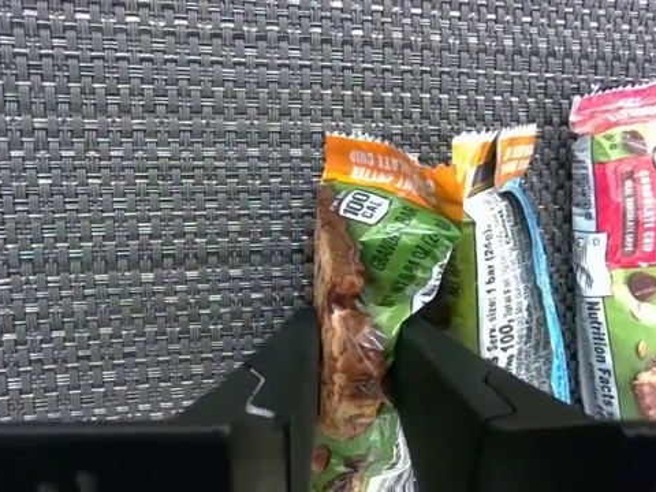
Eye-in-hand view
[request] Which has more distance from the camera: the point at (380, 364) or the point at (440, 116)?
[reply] It's the point at (440, 116).
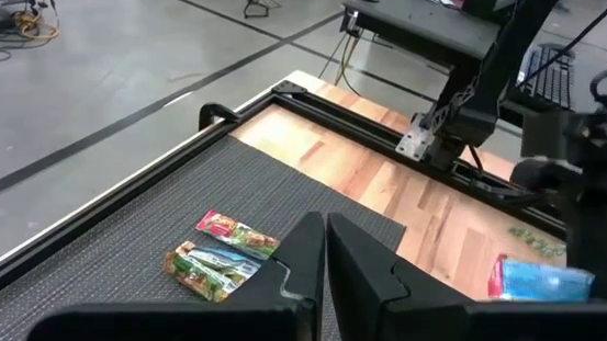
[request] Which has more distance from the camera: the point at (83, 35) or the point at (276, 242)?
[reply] It's the point at (83, 35).
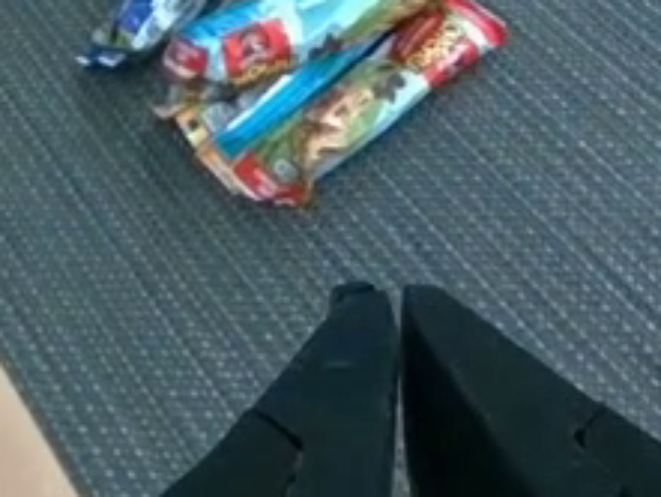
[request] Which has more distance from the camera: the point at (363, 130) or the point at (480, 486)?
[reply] It's the point at (363, 130).
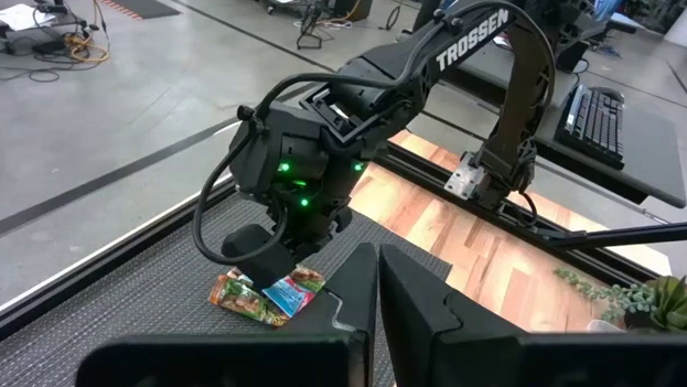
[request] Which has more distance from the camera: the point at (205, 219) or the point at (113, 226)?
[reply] It's the point at (113, 226).
